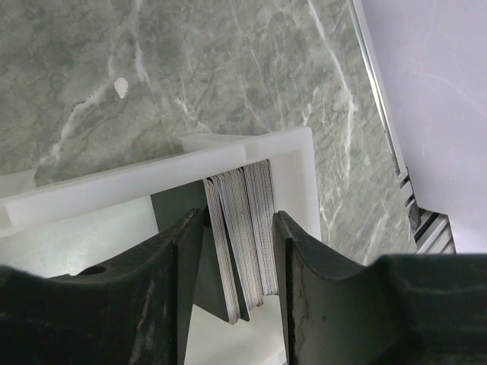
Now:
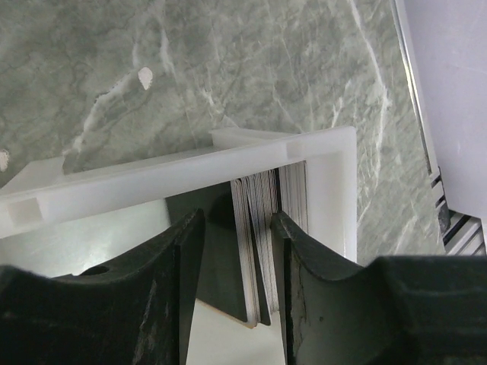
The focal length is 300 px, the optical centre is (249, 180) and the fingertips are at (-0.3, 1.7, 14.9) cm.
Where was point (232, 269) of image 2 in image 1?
[212, 266]
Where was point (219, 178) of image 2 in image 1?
[191, 177]
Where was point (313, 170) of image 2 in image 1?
[276, 169]
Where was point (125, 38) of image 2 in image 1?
[101, 50]
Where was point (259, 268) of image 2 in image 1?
[235, 264]
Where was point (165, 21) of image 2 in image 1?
[139, 34]
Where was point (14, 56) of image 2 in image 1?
out of view
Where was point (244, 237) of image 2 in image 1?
[219, 234]
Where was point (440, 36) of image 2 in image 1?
[400, 46]
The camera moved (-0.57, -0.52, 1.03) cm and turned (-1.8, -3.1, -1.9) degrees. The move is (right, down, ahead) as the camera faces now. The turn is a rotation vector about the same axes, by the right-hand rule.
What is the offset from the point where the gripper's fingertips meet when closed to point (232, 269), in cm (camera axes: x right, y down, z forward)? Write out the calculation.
Match in image 1: (212, 266)
Lens distortion: small
Without the rotation = (212, 266) rotated by (1.8, 3.1, 1.9) degrees = (226, 254)
Disparity in y = 254 - 269 = -15 px
Pixels from centre = 254 - 180 = 74 px
Depth = (focal length × move down - pixels from centre × move ahead) / disparity = (300 × (-0.52) - 74 × 1.03) / (-15) = (-156 - 76.22) / (-15) = -232.22 / (-15) = 15.5 cm
Right of the camera = (x - centre x) × depth / focal length = (232 - 249) × 15.5 / 300 = -0.9 cm
Down from the camera = (y - centre y) × depth / focal length = (269 - 180) × 15.5 / 300 = 4.6 cm
Offset = (right, down, depth) - fingertips = (-0.9, 4.6, 15.5) - (-0.3, 1.7, 14.9) = (-0.6, 2.9, 0.6) cm
Between the fingers? no
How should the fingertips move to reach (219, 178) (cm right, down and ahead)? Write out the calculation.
Match in image 1: (191, 177)
Lens distortion: small
Without the rotation = (191, 177) rotated by (1.8, 3.1, 1.9) degrees = (208, 166)
Disparity in y = 166 - 178 = -12 px
Pixels from centre = 166 - 180 = -14 px
Depth = (focal length × move down - pixels from centre × move ahead) / disparity = (300 × (-0.52) - (-14) × 1.03) / (-12) = (-156 - (-14.42)) / (-12) = -141.58 / (-12) = 11.8 cm
Right of the camera = (x - centre x) × depth / focal length = (219 - 249) × 11.8 / 300 = -1.2 cm
Down from the camera = (y - centre y) × depth / focal length = (178 - 180) × 11.8 / 300 = -0.1 cm
Offset = (right, down, depth) - fingertips = (-1.2, -0.1, 11.8) - (-0.3, 1.7, 14.9) = (-0.9, -1.8, -3.1) cm
Between the fingers? no
